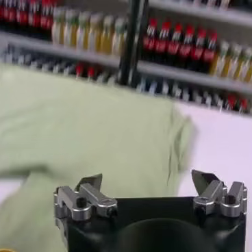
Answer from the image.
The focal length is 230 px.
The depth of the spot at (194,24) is four feet.
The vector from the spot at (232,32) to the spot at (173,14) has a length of one foot.
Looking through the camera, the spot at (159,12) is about four feet away.
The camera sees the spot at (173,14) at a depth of four feet.
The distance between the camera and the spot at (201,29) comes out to four feet.
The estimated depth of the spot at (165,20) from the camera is four feet.
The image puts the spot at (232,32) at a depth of four feet.
